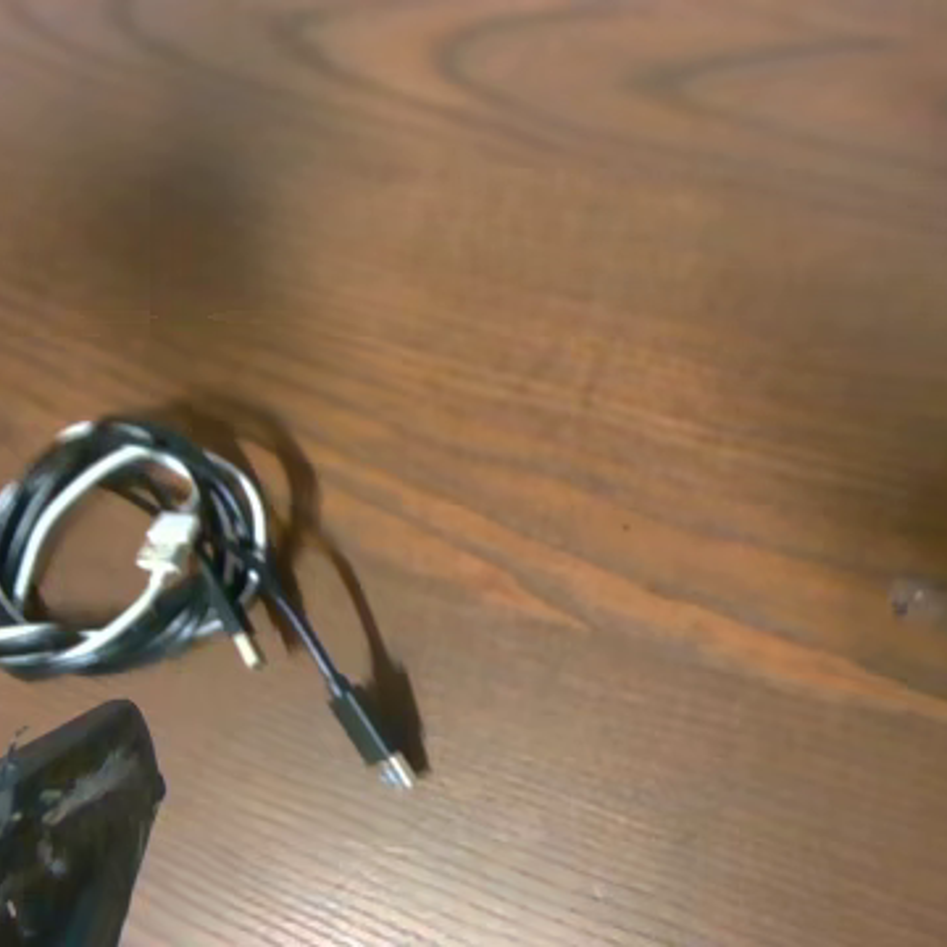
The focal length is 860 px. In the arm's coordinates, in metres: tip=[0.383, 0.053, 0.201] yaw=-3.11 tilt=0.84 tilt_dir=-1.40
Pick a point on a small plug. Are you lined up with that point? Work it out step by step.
Small plug: at (380, 753)
Spot straight below the gripper: (660, 813)
Gap right in the picture ≈ -0.094 m
Gap up in the picture ≈ 0.018 m
Picture right, in the arm's axes = (cos(yaw), sin(yaw)) = (cos(-3.11), sin(-3.11)) = (-1.000, -0.032)
Picture up, in the arm's axes = (-sin(yaw), cos(yaw)) = (0.032, -1.000)
Move = gap right * picture right + gap up * picture up = -0.094 * (-1.000, -0.032) + 0.018 * (0.032, -1.000) = (0.095, -0.015) m
New position = tip + move = (0.383, 0.053) + (0.095, -0.015) = (0.478, 0.038) m
Length of the move = sqrt(0.095^2 + (-0.015)^2) = 0.096 m
Lined up (within 0.02 m)? 0.096 >= 0.02, so no
